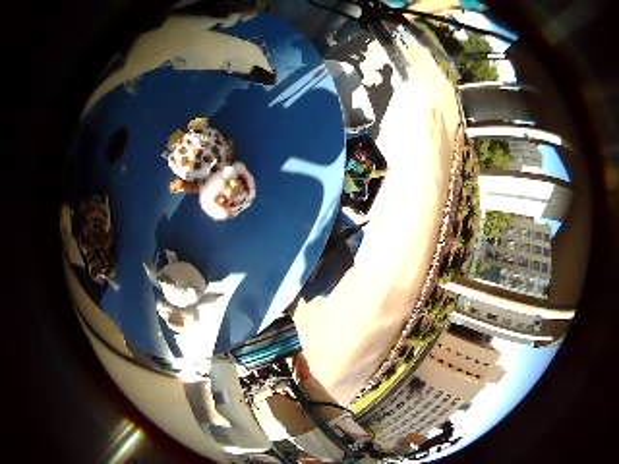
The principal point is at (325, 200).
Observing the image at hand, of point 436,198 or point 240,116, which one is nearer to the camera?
point 240,116

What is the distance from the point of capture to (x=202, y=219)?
207 millimetres

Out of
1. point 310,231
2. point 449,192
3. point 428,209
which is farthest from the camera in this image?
point 449,192

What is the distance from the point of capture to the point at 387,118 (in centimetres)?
166.6

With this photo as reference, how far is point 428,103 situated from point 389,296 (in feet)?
14.959

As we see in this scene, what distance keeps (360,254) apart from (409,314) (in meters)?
3.038

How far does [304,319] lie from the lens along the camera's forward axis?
1.264m

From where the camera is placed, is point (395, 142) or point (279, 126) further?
point (395, 142)

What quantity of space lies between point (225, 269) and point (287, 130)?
30.3cm

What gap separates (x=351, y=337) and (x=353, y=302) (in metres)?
0.728

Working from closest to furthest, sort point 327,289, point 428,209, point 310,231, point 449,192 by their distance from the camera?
point 310,231
point 327,289
point 428,209
point 449,192

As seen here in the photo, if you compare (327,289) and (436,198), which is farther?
(436,198)

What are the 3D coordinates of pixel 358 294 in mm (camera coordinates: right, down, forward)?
(443, 988, 1643)

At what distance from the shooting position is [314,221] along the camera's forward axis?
1.083ft

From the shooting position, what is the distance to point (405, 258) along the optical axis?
2.185 m

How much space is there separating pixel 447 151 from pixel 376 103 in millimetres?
3788

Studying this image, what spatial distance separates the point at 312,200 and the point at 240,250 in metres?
0.180

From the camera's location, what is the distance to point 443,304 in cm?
349.0

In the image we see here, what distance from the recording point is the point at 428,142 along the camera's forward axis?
8.154ft

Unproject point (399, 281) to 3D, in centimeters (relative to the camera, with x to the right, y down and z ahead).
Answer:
(131.0, 113.7, 219.2)

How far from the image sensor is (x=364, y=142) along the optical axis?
1.053 metres

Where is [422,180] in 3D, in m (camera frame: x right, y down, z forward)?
(1.838, -0.631, 2.323)

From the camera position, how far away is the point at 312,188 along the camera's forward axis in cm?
31.8
